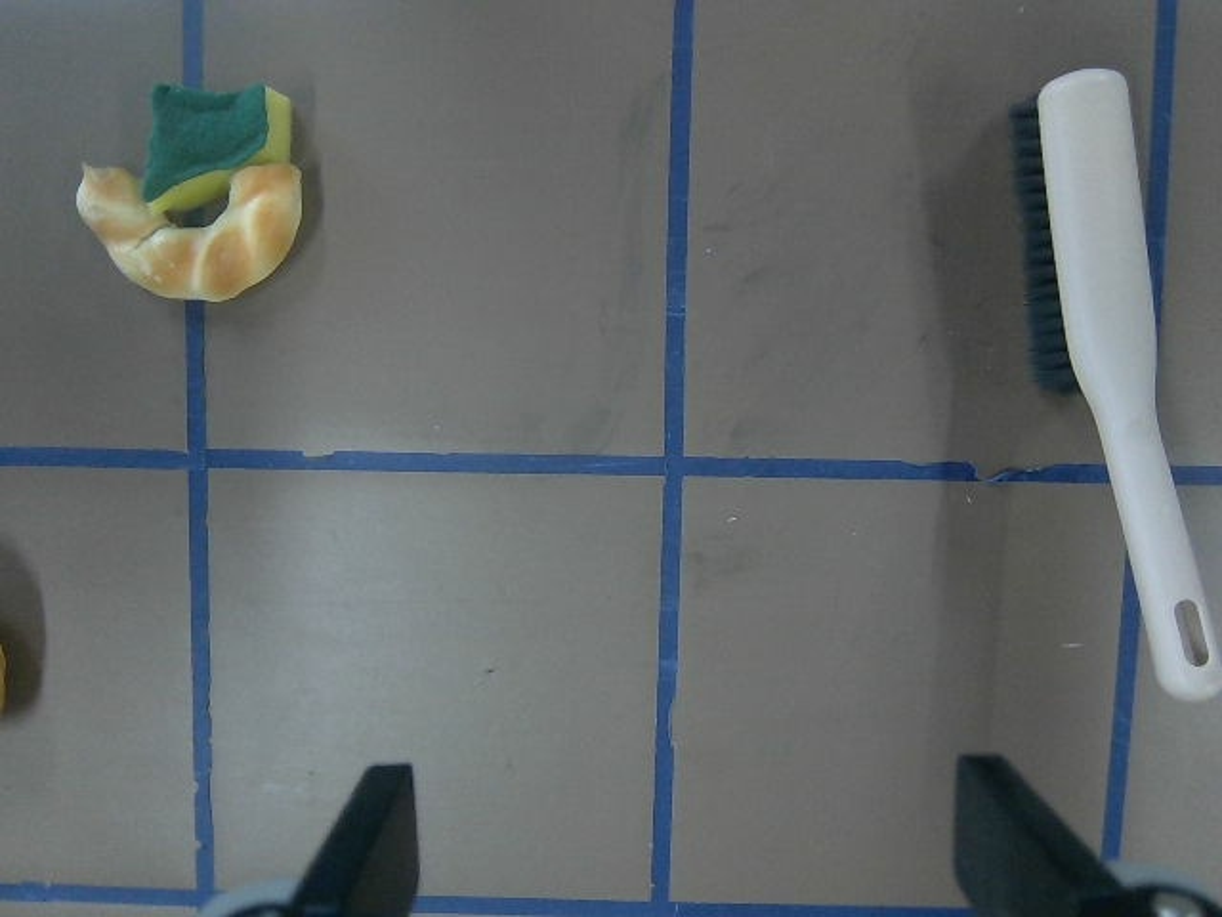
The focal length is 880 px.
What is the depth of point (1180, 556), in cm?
37.5
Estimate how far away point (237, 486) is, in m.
0.458
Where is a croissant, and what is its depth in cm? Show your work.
Position in the image: (201, 237)
Endpoints: (96, 233), (296, 233)
Size in the image = 296 - 96 = 200 px
True size ≈ 9.0 cm
Depth = focal length * true size / size in the image = 880 * 9.0 / 200 = 39.6 cm
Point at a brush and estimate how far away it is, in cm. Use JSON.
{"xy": [1117, 365], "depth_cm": 39.2}
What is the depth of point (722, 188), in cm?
44.1
